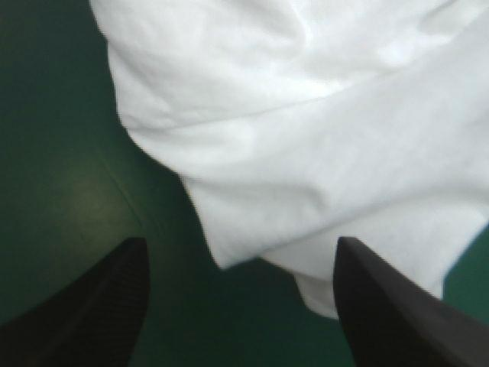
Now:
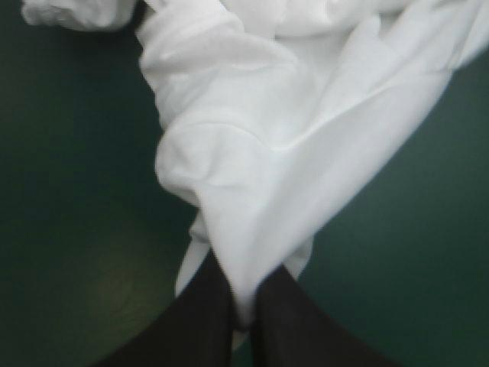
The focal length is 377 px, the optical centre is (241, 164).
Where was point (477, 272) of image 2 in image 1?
out of view
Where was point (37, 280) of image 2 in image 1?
out of view
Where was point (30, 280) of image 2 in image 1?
out of view
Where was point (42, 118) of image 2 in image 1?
out of view
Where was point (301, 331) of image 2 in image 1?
on the gripper
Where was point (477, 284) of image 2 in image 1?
out of view
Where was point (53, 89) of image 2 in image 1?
out of view
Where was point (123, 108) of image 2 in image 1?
out of view
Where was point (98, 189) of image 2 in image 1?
out of view
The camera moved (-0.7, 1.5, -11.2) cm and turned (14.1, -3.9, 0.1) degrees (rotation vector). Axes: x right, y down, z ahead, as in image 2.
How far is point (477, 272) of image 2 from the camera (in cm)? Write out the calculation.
Same point in image 1: out of view, so can't triangulate
Depth by eye ≈ 25.0 cm
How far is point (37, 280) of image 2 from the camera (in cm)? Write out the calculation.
Same point in image 1: out of view, so can't triangulate
Depth by eye ≈ 26.8 cm
